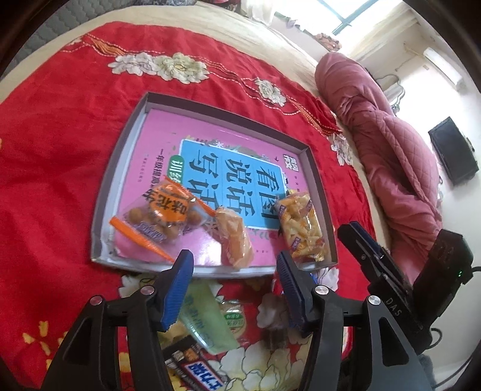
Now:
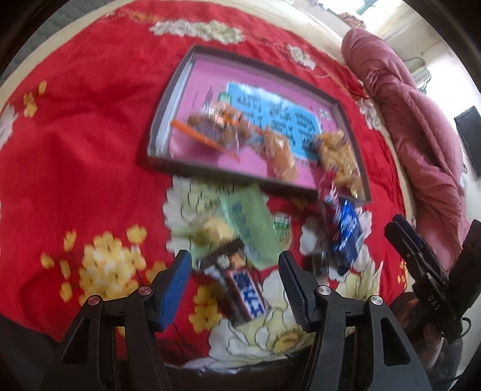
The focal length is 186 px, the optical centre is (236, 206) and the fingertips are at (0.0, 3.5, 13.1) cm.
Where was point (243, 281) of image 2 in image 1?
[198, 369]
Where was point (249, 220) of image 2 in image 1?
[201, 312]
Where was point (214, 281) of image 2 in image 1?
[172, 369]
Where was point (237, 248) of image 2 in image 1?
[190, 345]
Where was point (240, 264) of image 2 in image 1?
[194, 357]
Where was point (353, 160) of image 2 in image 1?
[318, 224]
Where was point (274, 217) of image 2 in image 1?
[225, 309]
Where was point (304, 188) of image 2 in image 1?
[260, 271]
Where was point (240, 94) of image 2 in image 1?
[195, 156]
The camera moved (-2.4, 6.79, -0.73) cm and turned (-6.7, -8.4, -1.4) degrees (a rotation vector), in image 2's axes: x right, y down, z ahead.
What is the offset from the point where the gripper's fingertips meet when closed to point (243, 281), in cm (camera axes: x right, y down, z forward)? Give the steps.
Same point in image 1: (198, 369)
Lens distortion: too large to triangulate
Depth by eye ≈ 14.0 cm
Right of the camera ≈ 0.5 cm
Down from the camera ≈ 6.0 cm
From the fingertips = (right, down, depth) − fingertips = (0.5, 6.0, 14.0) − (0.0, 3.5, 13.1) = (0.5, 2.5, 0.9) cm
Is that point where the fingertips would close? no
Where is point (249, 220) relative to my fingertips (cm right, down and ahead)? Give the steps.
Same point in image 1: (201, 312)
Lens distortion: too large to triangulate
Depth by eye ≈ 17.2 cm
Right of the camera = (x − centre x) × depth ÷ focal length = (249 − 236) × 17.2 ÷ 186 = 1.2 cm
Down from the camera = (y − centre y) × depth ÷ focal length = (220 − 206) × 17.2 ÷ 186 = 1.3 cm
From the fingertips = (right, down, depth) − fingertips = (1.2, 1.3, 17.2) − (0.0, 3.5, 13.1) = (1.2, -2.2, 4.1) cm
Is that point where the fingertips would close? no
